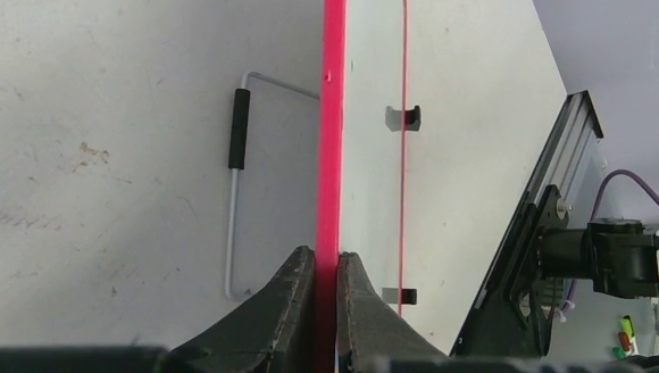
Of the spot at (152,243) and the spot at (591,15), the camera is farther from the spot at (591,15).
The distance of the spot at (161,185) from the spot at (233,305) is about 8.9 cm.
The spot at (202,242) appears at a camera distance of 30.6 cm.
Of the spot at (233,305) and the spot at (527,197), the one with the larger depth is the spot at (527,197).
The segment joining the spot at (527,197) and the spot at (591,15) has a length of 28.9 cm.
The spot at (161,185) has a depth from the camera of 29.1 cm.
